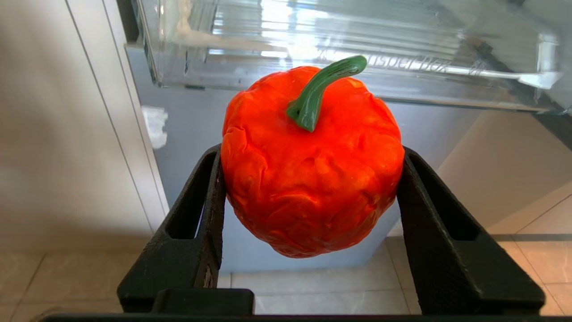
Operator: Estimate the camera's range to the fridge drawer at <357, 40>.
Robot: 44.7cm from the camera.
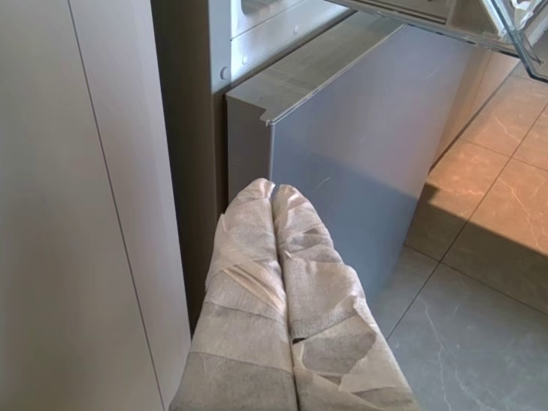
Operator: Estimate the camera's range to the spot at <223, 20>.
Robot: 37.7cm from the camera.
